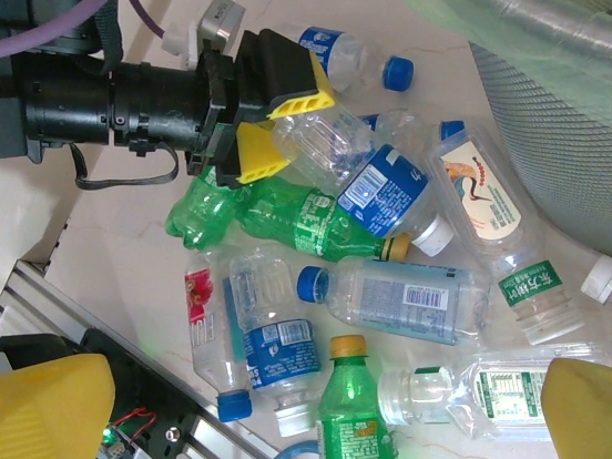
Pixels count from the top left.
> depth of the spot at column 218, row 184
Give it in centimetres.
The spot at column 218, row 184 sits about 36.5 centimetres away.
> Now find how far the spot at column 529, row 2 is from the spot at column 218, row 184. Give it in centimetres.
They're about 29.5 centimetres apart.
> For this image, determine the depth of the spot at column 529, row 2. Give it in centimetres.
The depth is 9.8 centimetres.
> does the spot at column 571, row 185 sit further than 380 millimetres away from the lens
nope
